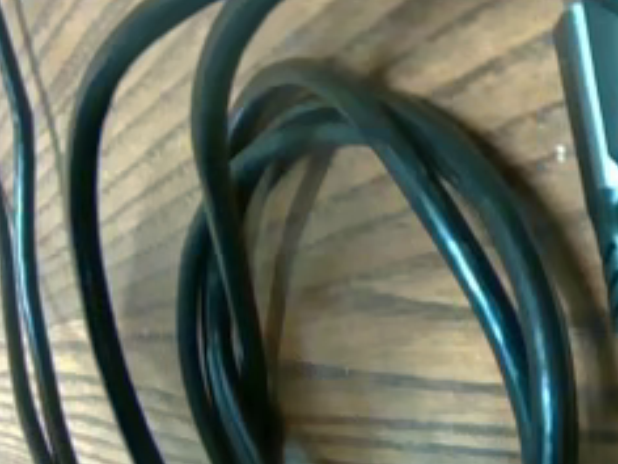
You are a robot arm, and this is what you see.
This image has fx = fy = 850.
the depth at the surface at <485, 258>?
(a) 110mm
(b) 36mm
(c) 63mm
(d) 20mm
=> a
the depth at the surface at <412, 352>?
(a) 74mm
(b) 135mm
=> b
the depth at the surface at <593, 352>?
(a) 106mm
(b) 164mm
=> a
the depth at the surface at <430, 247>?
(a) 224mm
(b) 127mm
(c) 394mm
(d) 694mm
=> b
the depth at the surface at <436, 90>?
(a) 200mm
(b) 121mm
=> b
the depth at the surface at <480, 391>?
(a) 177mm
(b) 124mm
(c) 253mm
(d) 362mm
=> b
